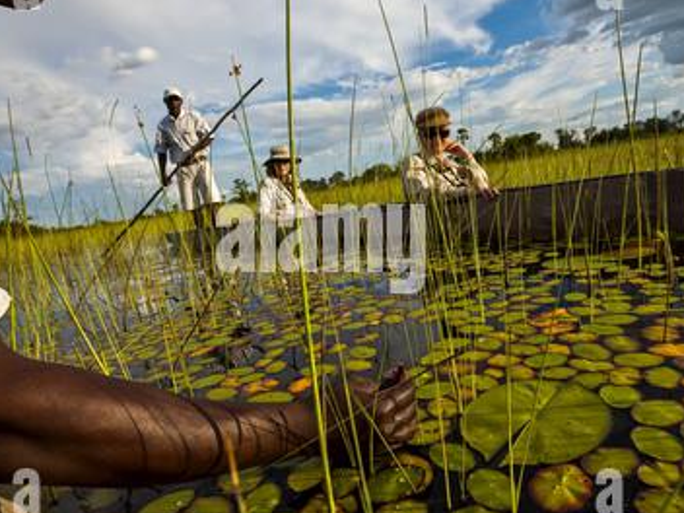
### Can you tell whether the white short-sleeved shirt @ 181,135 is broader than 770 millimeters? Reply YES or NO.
NO

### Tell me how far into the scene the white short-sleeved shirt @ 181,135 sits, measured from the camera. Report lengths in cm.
Close to 480.3 centimeters.

